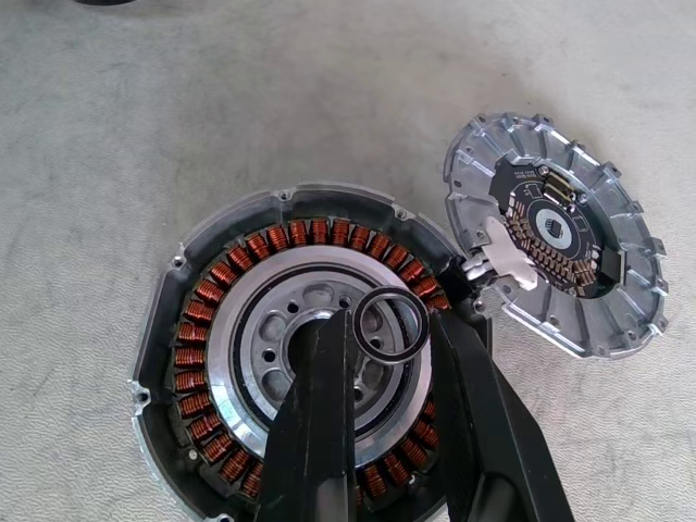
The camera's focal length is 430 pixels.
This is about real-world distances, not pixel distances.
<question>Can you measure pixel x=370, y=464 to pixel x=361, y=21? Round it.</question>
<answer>approx 17 centimetres</answer>
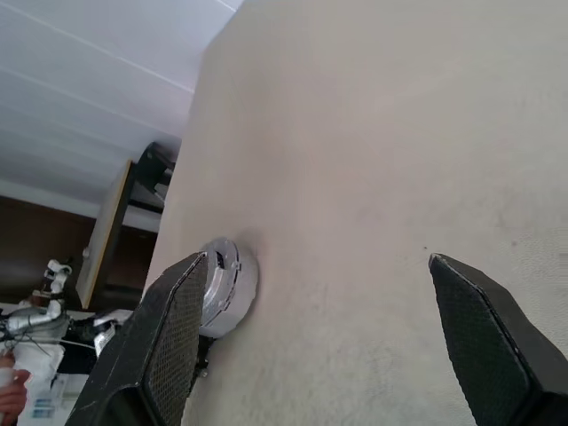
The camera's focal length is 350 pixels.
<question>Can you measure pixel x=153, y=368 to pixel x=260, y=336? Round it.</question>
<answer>approx 26 centimetres</answer>
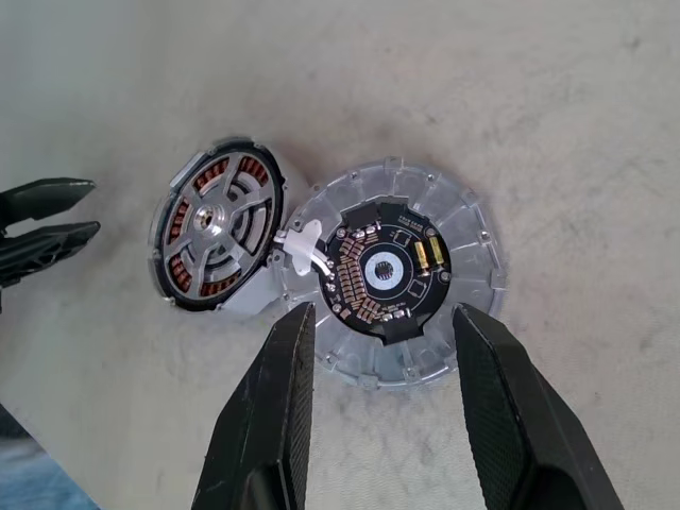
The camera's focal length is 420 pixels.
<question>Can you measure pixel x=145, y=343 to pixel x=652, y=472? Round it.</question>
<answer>approx 27 centimetres</answer>
